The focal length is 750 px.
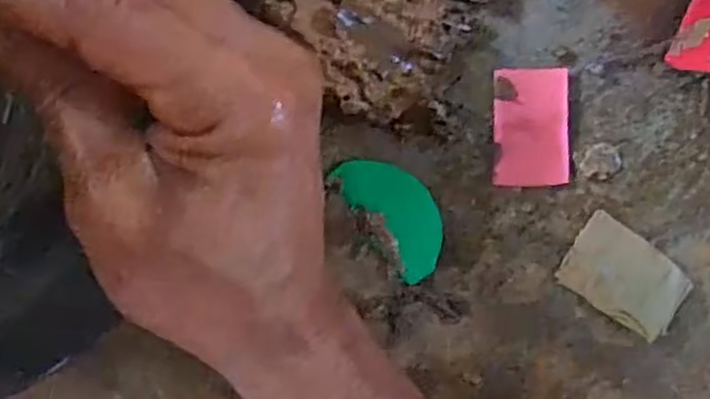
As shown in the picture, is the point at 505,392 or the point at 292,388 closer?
the point at 292,388

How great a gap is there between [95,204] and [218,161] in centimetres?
3.4

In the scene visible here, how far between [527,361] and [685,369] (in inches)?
4.15

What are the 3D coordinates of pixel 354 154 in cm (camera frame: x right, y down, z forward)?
(0.1, -2.7, 45.4)

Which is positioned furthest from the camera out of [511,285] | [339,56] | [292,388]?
[511,285]

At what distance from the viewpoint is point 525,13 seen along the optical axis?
441 mm

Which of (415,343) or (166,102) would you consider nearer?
(166,102)

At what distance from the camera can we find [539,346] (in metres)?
0.468

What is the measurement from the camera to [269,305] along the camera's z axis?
0.230 metres

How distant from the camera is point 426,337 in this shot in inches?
18.30

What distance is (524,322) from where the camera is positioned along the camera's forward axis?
0.465 meters

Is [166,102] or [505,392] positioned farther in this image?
[505,392]

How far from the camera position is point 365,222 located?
0.458m

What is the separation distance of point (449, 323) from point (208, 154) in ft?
0.950

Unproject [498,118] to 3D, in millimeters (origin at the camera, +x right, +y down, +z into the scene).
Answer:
(88, -50, 448)

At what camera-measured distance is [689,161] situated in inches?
17.67

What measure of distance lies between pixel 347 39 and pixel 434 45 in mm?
55

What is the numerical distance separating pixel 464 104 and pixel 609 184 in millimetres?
105

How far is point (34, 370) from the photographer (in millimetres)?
405

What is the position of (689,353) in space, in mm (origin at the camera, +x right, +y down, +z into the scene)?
(217, 101, 463)

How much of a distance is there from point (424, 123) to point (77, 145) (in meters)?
0.262

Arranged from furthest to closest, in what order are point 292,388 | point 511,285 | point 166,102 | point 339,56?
1. point 511,285
2. point 339,56
3. point 292,388
4. point 166,102

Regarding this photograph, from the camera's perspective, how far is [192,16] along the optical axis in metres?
0.221
